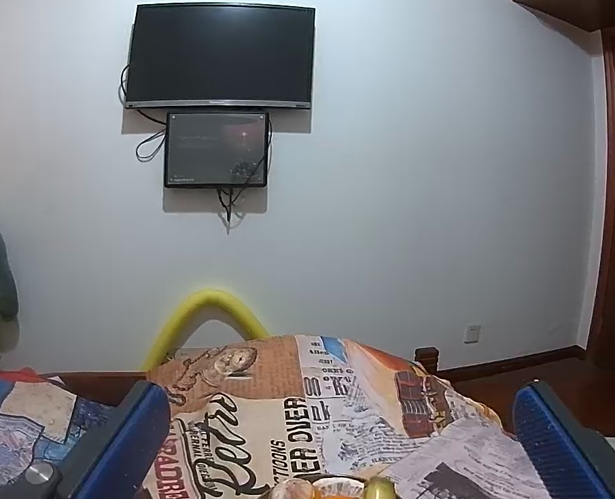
The z-distance from the camera to the surface at (599, 117) is 1.9 metres.
The camera is separated from the surface at (242, 423) by 0.7 metres.
In camera coordinates, the surface at (546, 310) has a depth of 2.1 metres.
Ranking the surface at (446, 457) and the surface at (107, 7) by depth, the farther comes out as the surface at (107, 7).
